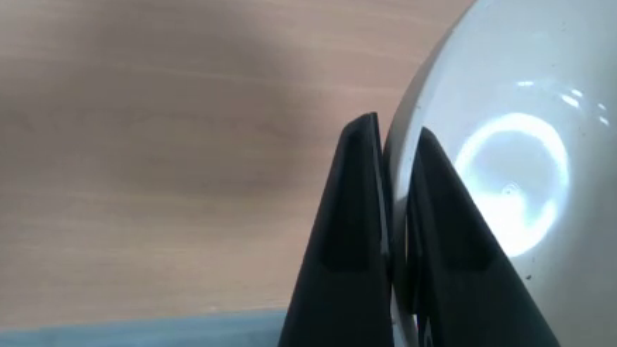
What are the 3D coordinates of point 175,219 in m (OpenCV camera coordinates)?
(-0.069, 0.024, 0.249)

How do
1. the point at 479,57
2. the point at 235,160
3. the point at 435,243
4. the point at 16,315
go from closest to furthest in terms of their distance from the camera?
the point at 435,243 < the point at 479,57 < the point at 16,315 < the point at 235,160

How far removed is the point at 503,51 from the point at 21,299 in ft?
0.73

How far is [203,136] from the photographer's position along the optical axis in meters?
0.27

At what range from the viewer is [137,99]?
27.0 cm

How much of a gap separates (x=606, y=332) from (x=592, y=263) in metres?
0.02

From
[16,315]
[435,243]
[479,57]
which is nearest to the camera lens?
[435,243]

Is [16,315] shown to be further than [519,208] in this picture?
Yes

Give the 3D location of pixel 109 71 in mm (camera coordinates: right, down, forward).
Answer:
(-114, -59, 273)

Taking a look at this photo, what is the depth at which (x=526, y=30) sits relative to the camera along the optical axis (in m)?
0.13

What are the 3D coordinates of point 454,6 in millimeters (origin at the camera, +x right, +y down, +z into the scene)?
(130, -150, 394)

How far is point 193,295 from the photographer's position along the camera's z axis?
0.777 feet

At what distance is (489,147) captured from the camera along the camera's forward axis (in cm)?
15.8

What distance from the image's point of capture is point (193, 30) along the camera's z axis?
0.30 m

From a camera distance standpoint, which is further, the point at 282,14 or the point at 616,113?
the point at 282,14

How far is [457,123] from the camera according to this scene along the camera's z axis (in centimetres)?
14.9

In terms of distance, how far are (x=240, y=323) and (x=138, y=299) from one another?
0.05 meters

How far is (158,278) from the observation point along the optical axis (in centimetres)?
23.5

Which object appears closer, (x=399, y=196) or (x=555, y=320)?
(x=399, y=196)

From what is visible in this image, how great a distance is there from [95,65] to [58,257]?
11.0 centimetres

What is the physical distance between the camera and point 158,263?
0.780 ft

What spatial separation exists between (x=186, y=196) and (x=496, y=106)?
0.556 feet

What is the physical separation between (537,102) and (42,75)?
250 mm
